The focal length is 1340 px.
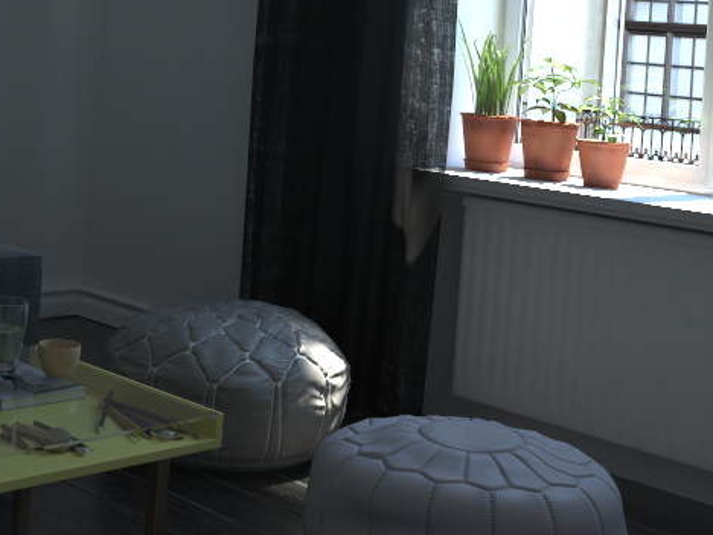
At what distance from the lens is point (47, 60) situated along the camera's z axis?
500cm

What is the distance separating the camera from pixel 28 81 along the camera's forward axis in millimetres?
4951

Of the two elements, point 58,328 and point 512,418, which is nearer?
point 512,418

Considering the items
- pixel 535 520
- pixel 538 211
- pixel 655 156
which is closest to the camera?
pixel 535 520

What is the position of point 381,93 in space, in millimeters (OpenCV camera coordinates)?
(80, -523, 4095)

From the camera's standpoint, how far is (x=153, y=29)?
4970 millimetres

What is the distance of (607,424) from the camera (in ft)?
12.8

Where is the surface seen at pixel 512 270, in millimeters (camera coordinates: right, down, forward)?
(448, 0, 4045)

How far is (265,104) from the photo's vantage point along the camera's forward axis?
443cm

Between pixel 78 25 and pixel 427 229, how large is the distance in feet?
6.04

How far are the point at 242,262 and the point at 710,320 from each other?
1556mm

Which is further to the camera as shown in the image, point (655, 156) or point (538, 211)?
point (655, 156)

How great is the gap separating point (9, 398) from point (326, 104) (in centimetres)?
729

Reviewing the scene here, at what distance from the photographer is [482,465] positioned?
103 inches

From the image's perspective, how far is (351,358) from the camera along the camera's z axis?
13.8 feet

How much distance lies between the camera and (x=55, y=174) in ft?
16.8

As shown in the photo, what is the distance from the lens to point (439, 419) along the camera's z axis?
113 inches

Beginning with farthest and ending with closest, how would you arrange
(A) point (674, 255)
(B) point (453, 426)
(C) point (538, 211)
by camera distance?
(C) point (538, 211), (A) point (674, 255), (B) point (453, 426)

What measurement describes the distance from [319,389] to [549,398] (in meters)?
0.73

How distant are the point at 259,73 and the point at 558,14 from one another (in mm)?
996

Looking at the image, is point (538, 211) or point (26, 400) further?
point (26, 400)

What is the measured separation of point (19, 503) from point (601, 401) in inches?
66.3

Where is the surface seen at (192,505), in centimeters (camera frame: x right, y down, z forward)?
(-40, 56, 335)
